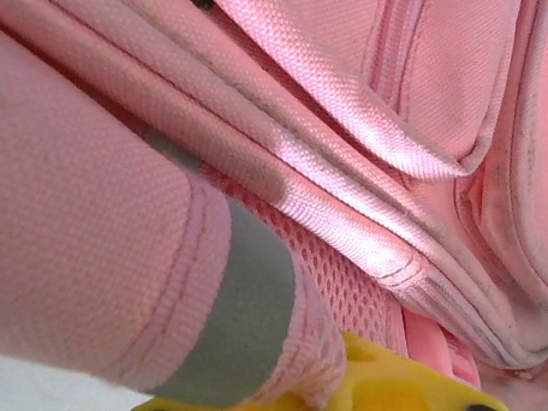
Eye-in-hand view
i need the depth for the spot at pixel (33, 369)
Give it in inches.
I'd estimate 6.1 in.
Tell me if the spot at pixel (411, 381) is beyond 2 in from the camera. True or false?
True
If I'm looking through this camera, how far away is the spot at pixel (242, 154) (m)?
0.086 m.
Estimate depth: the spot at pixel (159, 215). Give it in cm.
I'd estimate 5.5 cm.
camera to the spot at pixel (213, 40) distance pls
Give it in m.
Somewhere near 0.077 m.
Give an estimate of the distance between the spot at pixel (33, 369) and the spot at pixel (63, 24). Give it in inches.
Roughly 5.0 in.
